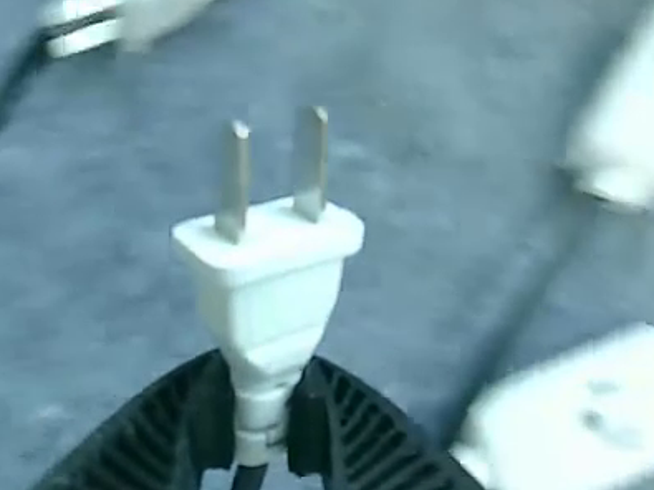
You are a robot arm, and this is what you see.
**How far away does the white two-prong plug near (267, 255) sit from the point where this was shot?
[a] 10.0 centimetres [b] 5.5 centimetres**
[a]

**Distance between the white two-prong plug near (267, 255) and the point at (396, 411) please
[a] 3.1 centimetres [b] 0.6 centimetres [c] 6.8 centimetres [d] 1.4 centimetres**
[a]

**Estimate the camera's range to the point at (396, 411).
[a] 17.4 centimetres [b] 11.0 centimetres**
[b]

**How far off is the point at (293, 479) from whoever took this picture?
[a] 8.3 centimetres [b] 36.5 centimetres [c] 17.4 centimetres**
[c]

